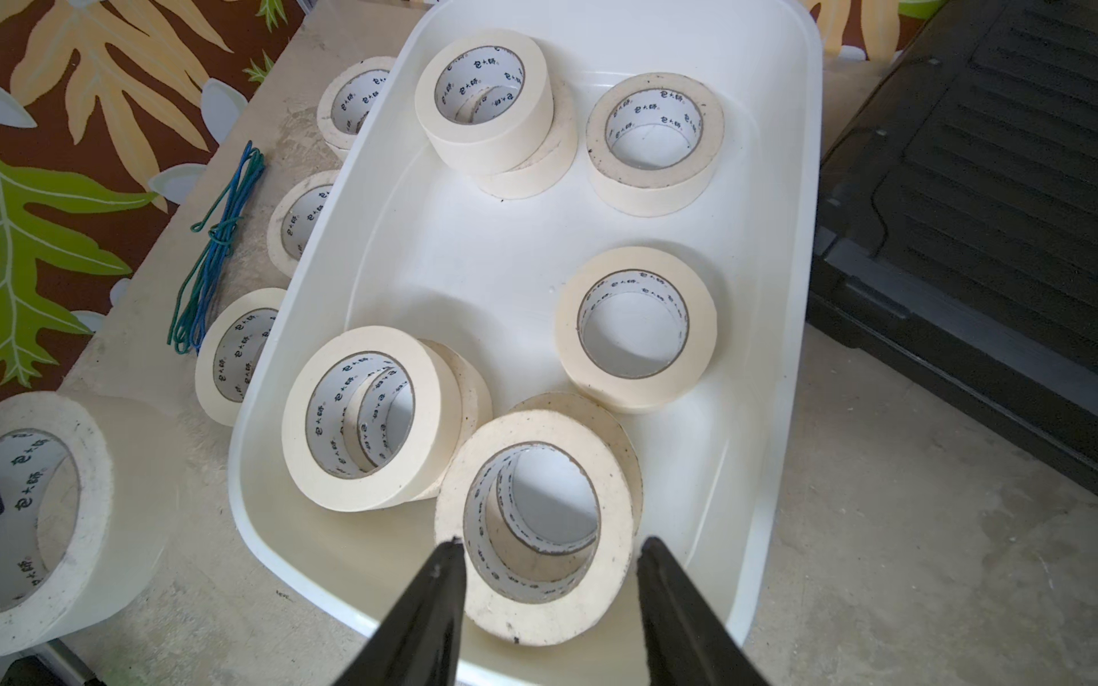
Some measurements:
Input: The shallow white plastic storage box and the art tape roll @ (x=649, y=182): which is further from the camera?
Output: shallow white plastic storage box
Input: Edge to edge, how wide is the art tape roll @ (x=649, y=182) (centimetres)?
Output: 10.9
